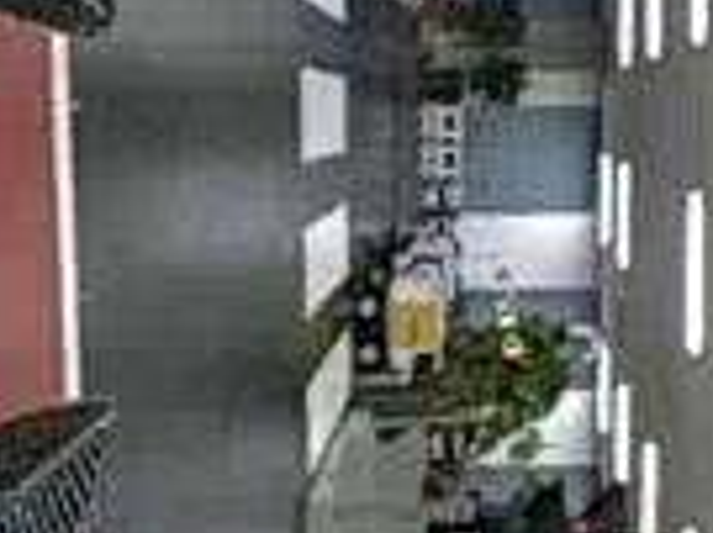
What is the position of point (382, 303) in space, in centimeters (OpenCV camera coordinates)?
(25.2, 29.9, 957.6)

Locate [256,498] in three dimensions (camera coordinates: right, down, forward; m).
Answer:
(-0.446, 1.088, 5.554)

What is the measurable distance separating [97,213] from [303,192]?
11.741 ft

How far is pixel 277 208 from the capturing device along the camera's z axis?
19.811 ft

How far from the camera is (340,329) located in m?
8.397

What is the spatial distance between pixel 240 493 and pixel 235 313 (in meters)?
0.799

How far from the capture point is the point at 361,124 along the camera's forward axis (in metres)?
9.573

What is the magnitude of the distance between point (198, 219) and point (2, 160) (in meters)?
1.787

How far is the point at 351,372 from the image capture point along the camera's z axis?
9195 millimetres

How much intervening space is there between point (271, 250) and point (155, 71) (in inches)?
84.12

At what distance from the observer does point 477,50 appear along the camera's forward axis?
13.778 metres

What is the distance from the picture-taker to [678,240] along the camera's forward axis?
943.6 centimetres

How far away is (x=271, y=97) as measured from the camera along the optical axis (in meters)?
5.920

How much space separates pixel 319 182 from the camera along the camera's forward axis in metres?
7.476

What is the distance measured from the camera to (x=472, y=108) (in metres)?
13.925

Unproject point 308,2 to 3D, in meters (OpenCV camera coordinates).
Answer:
(-0.268, -1.612, 7.021)
